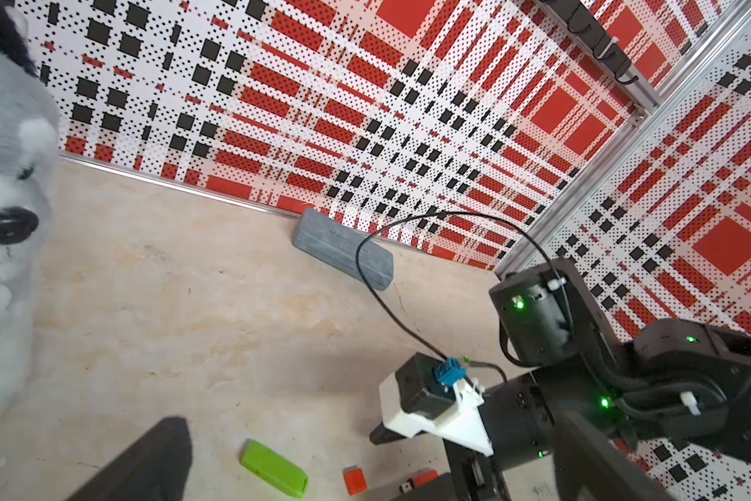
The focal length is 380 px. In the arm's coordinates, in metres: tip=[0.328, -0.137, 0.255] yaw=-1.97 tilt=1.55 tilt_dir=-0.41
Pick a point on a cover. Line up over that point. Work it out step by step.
Cover: pixel (353, 481)
Where the gripper would land: below the picture
Error right in the picture ≈ 0.124 m
Error up in the picture ≈ 0.140 m
Picture right, in the arm's axes = (cos(yaw), sin(yaw)) = (cos(-1.97), sin(-1.97)) = (-0.389, -0.921)
Picture up, in the arm's axes = (-sin(yaw), cos(yaw)) = (0.921, -0.389)
Move = error right * picture right + error up * picture up = 0.124 * (-0.389, -0.921) + 0.140 * (0.921, -0.389) = (0.081, -0.169) m
New position = tip + move = (0.328, -0.137) + (0.081, -0.169) = (0.409, -0.306) m
Distance to move = sqrt(0.081^2 + (-0.169)^2) = 0.187 m
Lined up before the move (within 0.02 m)? 0.187 >= 0.02, so no
